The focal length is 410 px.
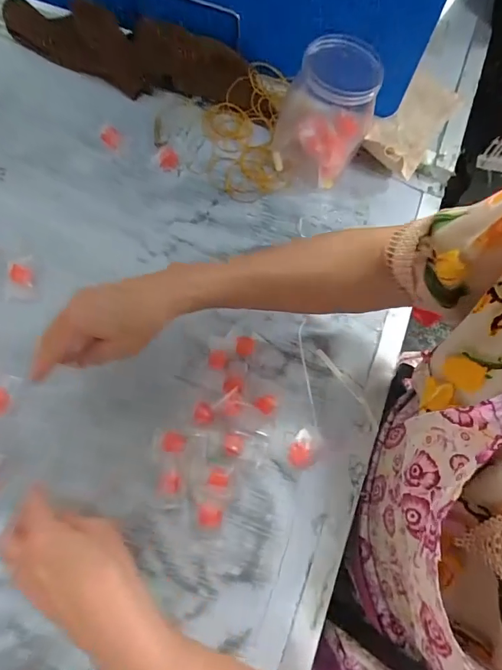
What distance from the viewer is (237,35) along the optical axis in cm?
52.0

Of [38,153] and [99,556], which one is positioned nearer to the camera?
[99,556]

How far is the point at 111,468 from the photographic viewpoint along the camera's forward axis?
1.319 ft

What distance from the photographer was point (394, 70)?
1.480 feet

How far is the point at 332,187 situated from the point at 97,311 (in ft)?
1.082

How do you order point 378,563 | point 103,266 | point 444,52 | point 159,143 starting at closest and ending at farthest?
point 378,563 → point 103,266 → point 159,143 → point 444,52

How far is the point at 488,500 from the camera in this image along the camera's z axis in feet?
0.774

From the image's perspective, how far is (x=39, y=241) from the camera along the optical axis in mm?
460

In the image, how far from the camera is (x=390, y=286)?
34.9cm

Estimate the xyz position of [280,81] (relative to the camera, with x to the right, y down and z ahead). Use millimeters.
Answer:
(39, -332, 535)

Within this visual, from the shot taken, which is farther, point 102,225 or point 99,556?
point 102,225

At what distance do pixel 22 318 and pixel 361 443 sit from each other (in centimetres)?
38.0

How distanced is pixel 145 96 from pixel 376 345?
42.9 cm

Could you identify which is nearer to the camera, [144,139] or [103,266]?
[103,266]

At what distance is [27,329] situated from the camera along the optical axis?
43.7 centimetres

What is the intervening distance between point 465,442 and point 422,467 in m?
0.041

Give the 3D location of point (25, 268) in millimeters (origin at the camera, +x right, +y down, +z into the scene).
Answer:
(-249, -73, 452)

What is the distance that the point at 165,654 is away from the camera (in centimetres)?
24.9

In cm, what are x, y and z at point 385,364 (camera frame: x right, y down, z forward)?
(14.7, 3.3, 44.6)

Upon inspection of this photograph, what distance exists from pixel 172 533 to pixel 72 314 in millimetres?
220

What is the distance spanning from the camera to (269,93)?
53.7cm

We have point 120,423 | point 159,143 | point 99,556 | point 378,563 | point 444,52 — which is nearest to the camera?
point 99,556

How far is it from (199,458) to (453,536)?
227 millimetres
